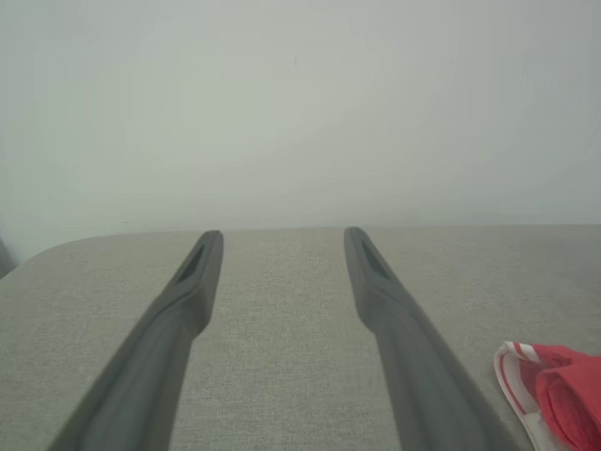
* **distance from camera to point (233, 186):** 633 mm.
* **sensor-to-point (100, 337) distance:** 282 mm.
* **the pale wall located at (300, 113) camera range:** 572 mm.
* **point (499, 388) camera range:** 240 mm.
* **camera depth of point (393, 202):** 670 mm.
* **measured depth of point (38, 302):** 331 mm.
* **point (35, 240) depth estimate:** 682 mm.
* **camera range to point (307, 207):** 662 mm.
